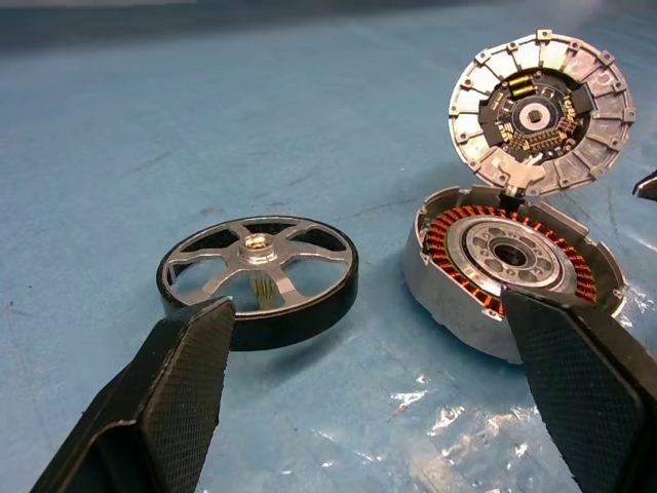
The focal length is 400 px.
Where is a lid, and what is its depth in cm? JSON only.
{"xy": [544, 113], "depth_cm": 21.2}
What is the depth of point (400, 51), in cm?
41.5
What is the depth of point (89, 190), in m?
0.225
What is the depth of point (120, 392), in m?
0.065
